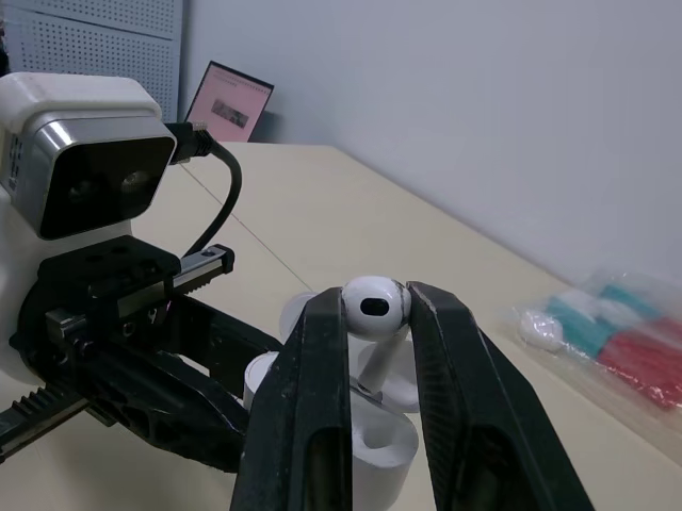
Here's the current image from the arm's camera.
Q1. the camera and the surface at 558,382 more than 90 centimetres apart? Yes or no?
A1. no

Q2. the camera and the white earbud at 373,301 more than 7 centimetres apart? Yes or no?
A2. yes

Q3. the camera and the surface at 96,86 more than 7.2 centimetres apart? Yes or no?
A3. yes

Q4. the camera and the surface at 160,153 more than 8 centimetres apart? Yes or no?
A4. yes

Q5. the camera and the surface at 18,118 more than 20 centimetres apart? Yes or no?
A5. no

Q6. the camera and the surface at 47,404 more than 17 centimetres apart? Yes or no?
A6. no

